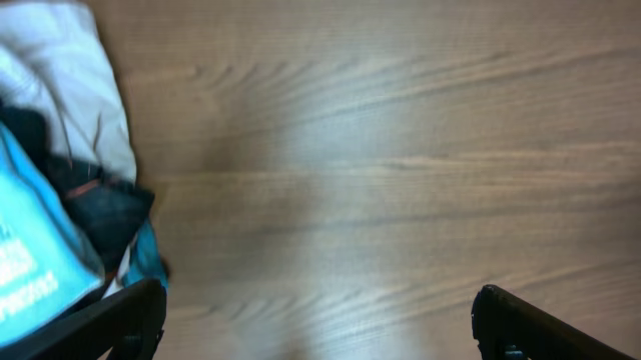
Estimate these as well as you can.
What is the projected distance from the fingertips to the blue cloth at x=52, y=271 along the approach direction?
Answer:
around 4.3 in
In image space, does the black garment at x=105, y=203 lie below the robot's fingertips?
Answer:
no
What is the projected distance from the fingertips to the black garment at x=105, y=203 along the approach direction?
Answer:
around 6.8 in
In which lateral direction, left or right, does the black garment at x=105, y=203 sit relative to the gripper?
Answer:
left
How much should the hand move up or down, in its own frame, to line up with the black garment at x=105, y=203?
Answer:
2.7 in down
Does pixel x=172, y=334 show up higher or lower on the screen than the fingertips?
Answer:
lower
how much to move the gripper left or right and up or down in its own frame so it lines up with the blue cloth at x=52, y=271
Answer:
7.6 in left / 3.5 in down
